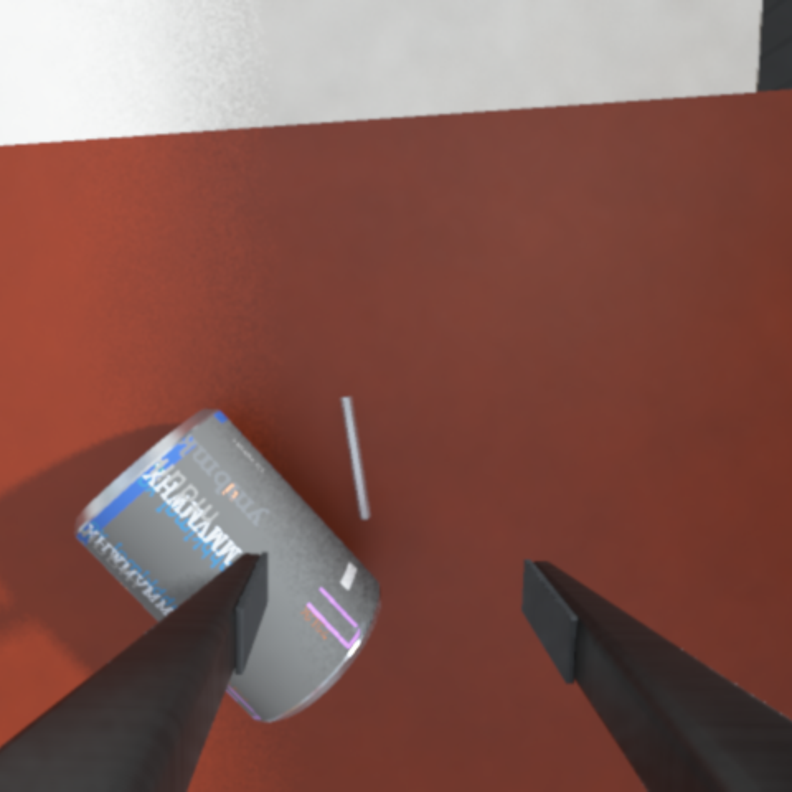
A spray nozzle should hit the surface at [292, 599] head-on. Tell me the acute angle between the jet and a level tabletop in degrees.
58

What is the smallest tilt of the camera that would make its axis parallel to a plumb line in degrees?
8

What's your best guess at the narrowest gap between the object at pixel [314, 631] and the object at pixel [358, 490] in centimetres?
1.8

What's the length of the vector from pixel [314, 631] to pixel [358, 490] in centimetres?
7.5

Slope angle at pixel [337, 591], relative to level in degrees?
56

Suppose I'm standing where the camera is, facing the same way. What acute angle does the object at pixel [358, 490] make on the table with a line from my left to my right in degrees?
82

